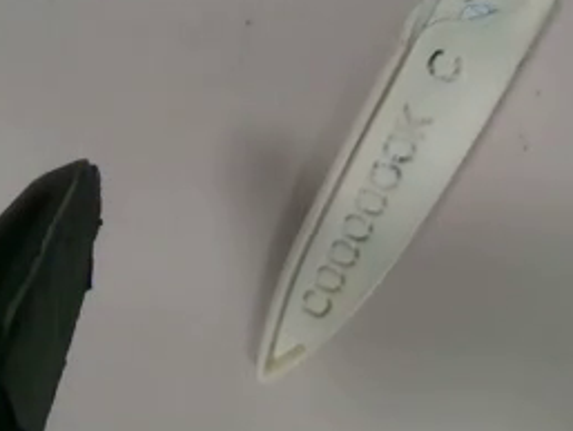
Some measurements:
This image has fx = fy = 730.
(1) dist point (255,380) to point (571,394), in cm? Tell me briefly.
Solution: The distance separating point (255,380) and point (571,394) is roughly 8.3 centimetres.
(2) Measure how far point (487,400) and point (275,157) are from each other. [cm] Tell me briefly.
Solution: As the crow flies, point (487,400) to point (275,157) is 8.5 centimetres.
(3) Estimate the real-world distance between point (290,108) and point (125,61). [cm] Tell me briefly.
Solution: Point (290,108) and point (125,61) sit about 4.2 centimetres from each other.
